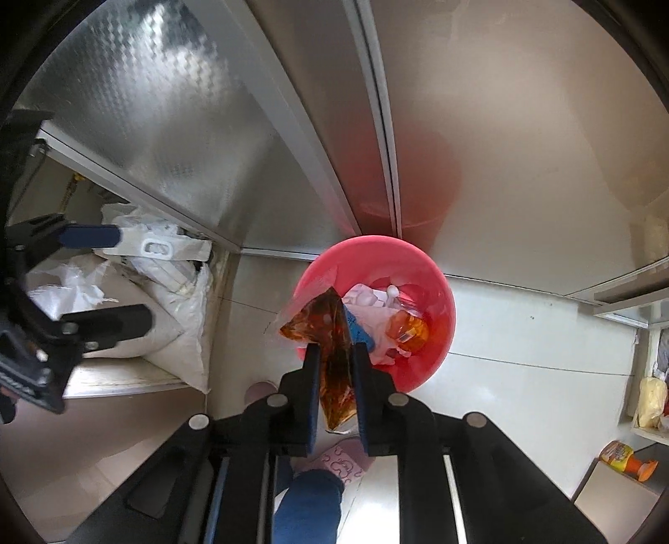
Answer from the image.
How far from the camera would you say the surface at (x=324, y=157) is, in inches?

7.0 in

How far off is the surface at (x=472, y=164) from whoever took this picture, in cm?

14.4 cm

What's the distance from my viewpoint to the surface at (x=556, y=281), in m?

0.307 m

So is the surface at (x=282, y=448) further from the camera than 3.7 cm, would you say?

Yes

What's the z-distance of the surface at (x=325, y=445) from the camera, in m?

0.482 m

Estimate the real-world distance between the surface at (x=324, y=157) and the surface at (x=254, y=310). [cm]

47.2 cm

